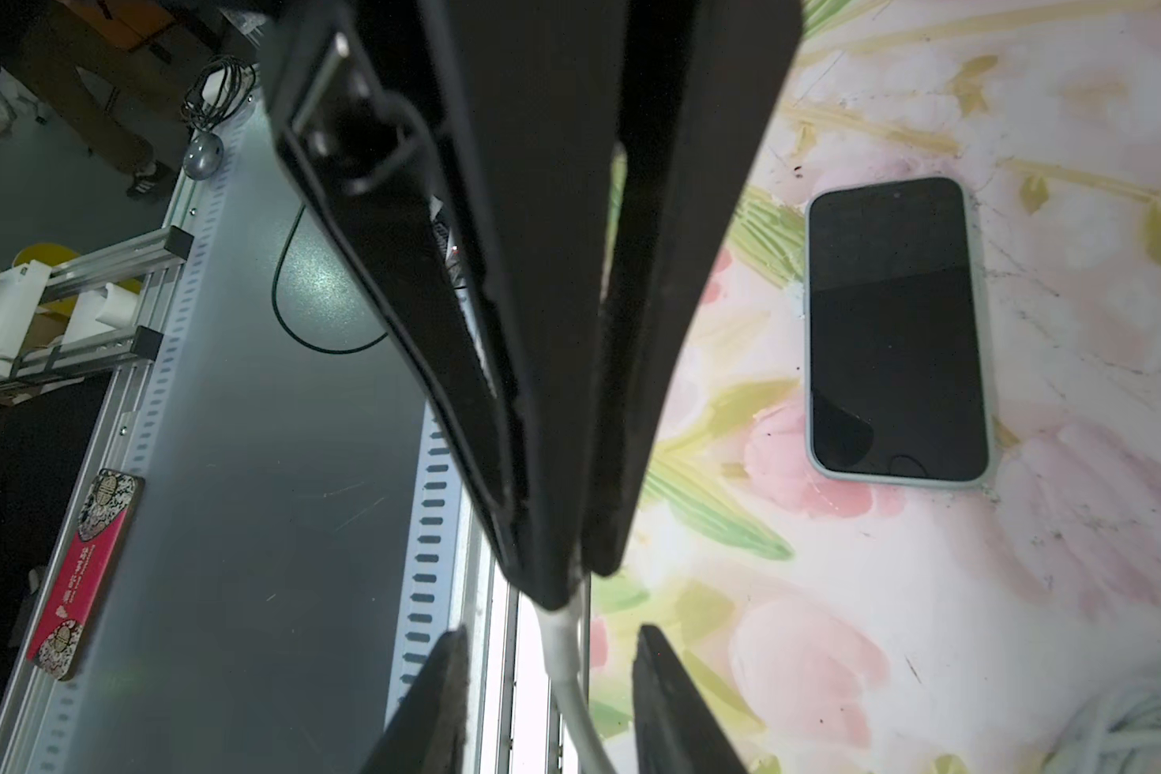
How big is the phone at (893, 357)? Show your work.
Physical span ≈ 14.9 cm
Endpoints: (881, 184), (902, 482)
Span in pixels = √((902 - 881)² + (482 - 184)²) = 299 px
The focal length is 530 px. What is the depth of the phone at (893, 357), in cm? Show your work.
Depth = focal length · physical span / span in pixels = 530 · 14.9 / 299 = 26.4 cm
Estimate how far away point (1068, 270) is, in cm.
24.8
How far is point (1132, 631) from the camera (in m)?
0.20
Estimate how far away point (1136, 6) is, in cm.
27.1
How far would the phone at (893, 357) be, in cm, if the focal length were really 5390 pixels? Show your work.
Depth = focal length · physical span / span in pixels = 5390 · 14.9 / 299 = 268.6 cm
